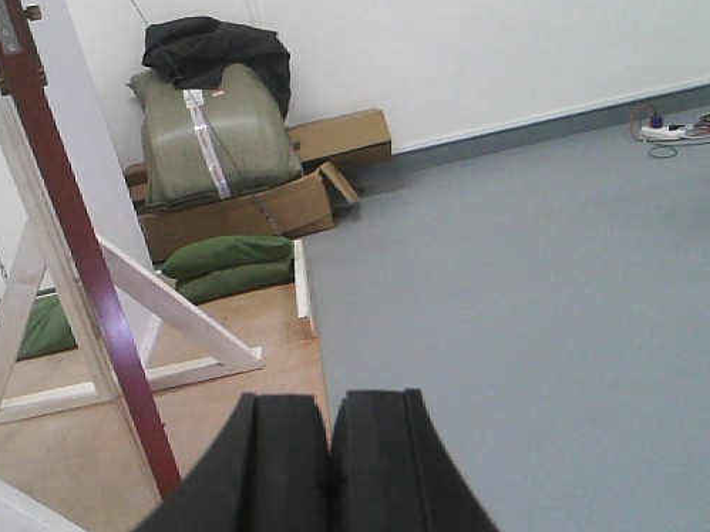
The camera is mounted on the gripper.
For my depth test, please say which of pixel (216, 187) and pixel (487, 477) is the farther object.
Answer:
Pixel (216, 187).
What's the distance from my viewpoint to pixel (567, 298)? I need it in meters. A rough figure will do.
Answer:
2.1m.
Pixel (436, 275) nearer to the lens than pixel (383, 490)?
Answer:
No.
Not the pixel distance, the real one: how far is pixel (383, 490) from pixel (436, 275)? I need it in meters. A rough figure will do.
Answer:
2.3m.
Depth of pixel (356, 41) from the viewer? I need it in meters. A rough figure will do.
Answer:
3.2m.
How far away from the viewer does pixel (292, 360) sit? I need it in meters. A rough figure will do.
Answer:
2.0m.
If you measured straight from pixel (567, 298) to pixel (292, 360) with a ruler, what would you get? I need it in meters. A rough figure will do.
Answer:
0.8m.
